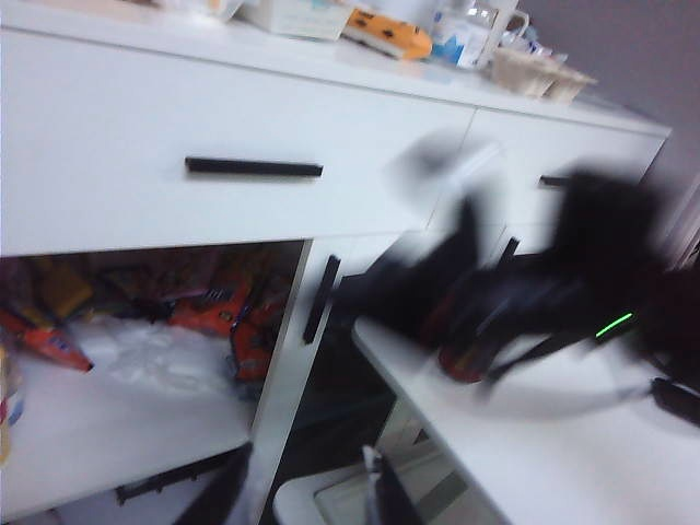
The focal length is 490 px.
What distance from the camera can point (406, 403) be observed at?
614 mm

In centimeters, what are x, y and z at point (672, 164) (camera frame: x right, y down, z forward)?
(63.4, -20.2, 101.1)

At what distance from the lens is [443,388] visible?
2.098 feet

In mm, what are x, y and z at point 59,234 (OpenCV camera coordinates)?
(-270, -26, 450)

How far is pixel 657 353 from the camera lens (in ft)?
0.94

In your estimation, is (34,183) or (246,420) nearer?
(34,183)

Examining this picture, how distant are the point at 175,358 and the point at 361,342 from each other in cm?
41.1

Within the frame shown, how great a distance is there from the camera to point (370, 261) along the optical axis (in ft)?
2.35

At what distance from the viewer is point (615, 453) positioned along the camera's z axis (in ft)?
2.07

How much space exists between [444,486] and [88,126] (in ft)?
2.46

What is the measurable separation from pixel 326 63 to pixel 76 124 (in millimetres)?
238

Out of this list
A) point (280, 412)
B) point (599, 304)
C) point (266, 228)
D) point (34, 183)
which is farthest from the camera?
point (280, 412)

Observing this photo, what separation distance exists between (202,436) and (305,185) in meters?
0.48

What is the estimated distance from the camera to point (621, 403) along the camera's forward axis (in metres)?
0.73

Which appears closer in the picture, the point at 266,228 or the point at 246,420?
the point at 266,228

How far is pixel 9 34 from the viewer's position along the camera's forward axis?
349 mm

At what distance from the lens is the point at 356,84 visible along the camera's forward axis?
1.745 ft

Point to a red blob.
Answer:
(465,359)
